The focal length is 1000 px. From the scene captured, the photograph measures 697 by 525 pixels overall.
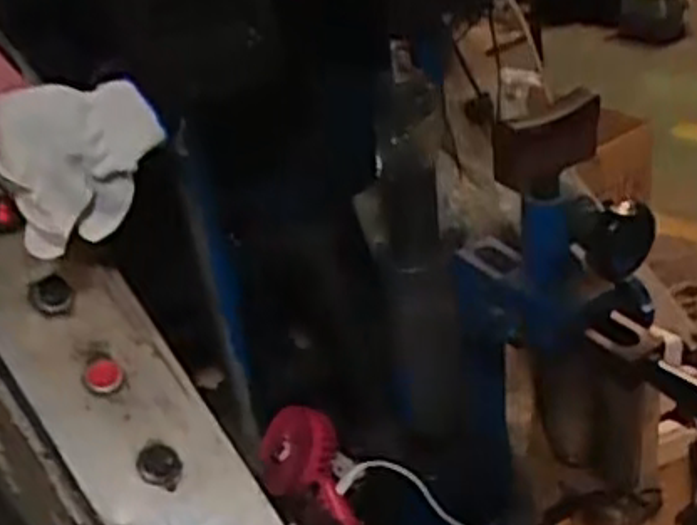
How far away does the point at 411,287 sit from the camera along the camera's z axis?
877mm

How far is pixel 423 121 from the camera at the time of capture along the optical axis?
2.737 ft

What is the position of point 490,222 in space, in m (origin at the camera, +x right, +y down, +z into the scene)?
(0.144, -0.041, 1.010)

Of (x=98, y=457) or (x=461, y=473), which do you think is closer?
(x=98, y=457)

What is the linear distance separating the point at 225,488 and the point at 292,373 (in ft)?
1.613

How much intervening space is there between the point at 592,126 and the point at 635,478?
0.458 metres

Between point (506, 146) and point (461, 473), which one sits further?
point (461, 473)

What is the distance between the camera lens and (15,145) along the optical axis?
73.5 centimetres

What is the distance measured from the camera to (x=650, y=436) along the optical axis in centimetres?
100.6

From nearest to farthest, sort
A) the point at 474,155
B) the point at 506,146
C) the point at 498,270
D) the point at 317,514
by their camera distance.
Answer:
the point at 506,146
the point at 498,270
the point at 317,514
the point at 474,155

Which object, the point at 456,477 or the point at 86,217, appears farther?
the point at 456,477

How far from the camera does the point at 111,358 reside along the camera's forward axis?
90.5 centimetres

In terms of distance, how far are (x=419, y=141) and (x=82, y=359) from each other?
13.65 inches

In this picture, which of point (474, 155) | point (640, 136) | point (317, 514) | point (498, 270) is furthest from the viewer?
point (640, 136)

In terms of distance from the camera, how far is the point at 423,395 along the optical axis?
3.094 ft

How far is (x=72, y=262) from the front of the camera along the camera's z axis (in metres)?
0.925

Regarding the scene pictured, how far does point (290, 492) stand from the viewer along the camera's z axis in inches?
37.12

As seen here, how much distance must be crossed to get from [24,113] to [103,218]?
0.120 m

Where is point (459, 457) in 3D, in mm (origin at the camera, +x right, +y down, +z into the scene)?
(108, 189, 952)

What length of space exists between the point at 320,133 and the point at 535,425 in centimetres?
34.8

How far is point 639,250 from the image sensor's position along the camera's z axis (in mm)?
720

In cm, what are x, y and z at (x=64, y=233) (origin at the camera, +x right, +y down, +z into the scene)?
(-21.2, -2.0, 79.3)

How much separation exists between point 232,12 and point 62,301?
294 millimetres
